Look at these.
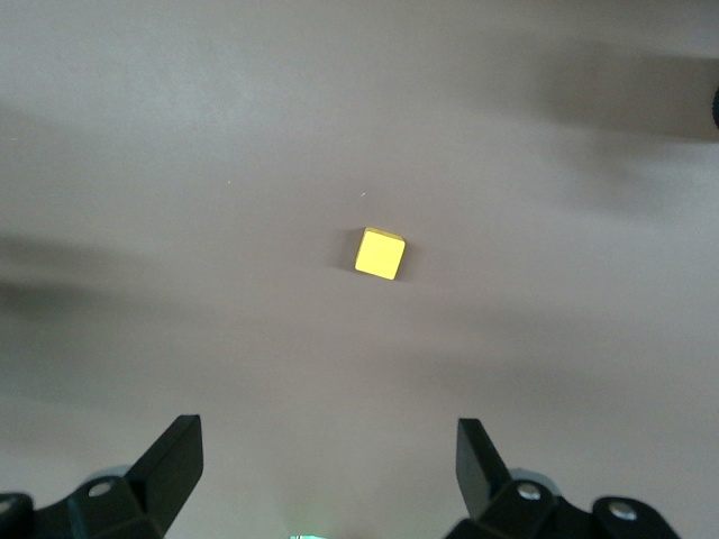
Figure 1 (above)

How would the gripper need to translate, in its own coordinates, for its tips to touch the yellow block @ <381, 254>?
Approximately 37 millimeters to the right, 38 millimeters up and 370 millimeters forward.
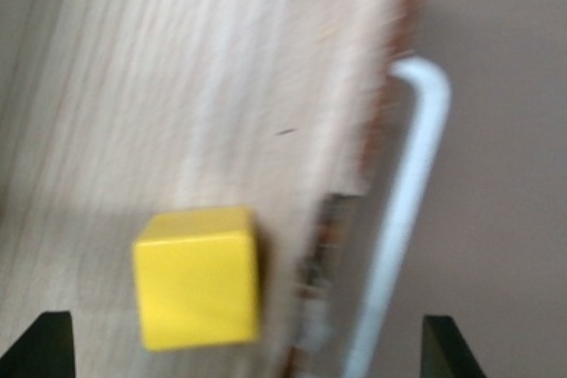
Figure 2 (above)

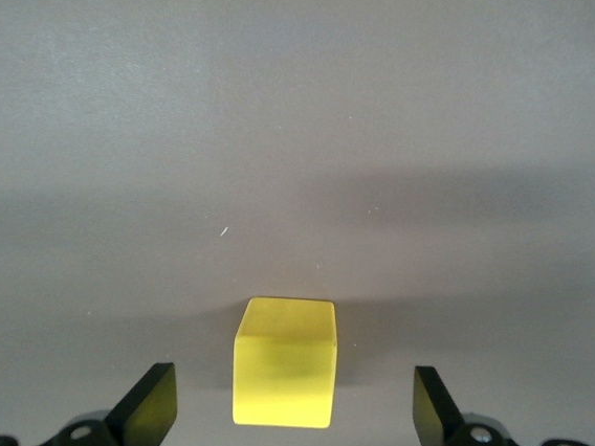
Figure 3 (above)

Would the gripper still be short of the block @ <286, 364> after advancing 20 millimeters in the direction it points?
yep
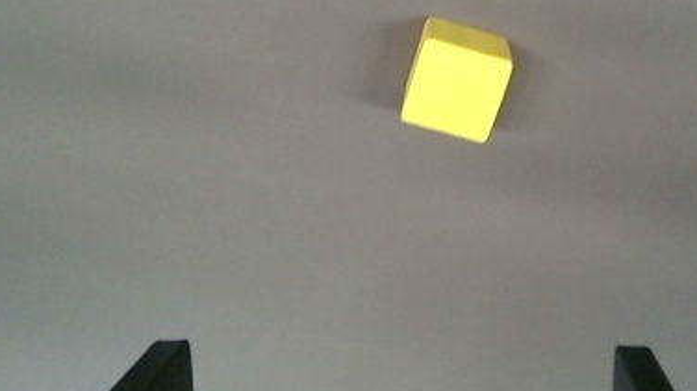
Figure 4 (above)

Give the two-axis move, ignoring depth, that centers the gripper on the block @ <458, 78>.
The offset is 14 millimeters to the right and 47 millimeters up.
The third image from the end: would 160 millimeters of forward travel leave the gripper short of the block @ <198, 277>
nope
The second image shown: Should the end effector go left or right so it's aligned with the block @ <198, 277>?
The block @ <198, 277>? left.
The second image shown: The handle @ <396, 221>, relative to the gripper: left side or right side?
The handle @ <396, 221>? right.
